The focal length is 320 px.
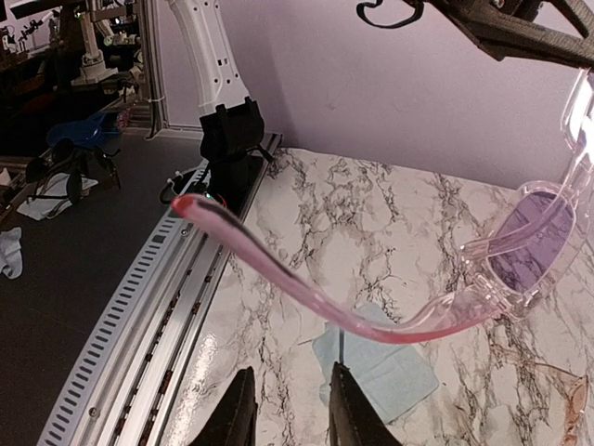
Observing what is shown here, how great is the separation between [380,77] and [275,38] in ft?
0.73

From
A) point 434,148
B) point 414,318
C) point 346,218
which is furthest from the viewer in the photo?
point 434,148

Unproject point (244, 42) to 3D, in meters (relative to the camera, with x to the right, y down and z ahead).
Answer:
(-0.091, -0.361, 0.578)

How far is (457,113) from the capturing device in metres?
0.58

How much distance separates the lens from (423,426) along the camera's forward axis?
257mm

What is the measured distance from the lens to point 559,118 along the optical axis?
525 mm

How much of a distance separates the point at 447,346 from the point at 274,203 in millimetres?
331

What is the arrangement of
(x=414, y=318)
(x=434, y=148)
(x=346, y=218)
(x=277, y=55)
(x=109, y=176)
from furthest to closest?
(x=434, y=148)
(x=277, y=55)
(x=109, y=176)
(x=346, y=218)
(x=414, y=318)

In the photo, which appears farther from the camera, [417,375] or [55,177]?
[55,177]

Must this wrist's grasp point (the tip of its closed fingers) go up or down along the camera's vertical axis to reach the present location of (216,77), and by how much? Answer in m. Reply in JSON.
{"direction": "up", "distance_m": 0.247}

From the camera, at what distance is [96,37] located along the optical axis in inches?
37.45

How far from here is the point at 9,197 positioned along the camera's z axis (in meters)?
0.48

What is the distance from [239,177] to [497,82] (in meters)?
0.55

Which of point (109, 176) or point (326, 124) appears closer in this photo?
point (109, 176)

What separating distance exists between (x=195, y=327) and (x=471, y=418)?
323 millimetres

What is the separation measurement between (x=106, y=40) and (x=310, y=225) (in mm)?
1082

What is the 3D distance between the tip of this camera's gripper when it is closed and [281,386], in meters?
0.23

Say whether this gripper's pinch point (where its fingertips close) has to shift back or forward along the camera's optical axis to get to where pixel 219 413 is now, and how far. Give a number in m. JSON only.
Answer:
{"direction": "back", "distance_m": 0.026}

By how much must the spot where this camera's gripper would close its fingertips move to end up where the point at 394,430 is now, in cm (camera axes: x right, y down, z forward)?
(10.2, 15.3, 16.2)

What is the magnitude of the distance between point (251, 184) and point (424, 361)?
385 millimetres

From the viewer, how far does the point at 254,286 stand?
0.39 metres

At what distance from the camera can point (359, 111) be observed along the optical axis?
630 millimetres

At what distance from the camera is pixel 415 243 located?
1.507 ft

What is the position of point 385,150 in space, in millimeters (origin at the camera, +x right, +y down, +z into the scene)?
(212, -153, 674)

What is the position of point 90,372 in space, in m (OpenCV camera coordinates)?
(-0.216, 0.165, 0.276)

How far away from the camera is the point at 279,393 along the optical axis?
286mm

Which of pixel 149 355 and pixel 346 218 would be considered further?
pixel 346 218
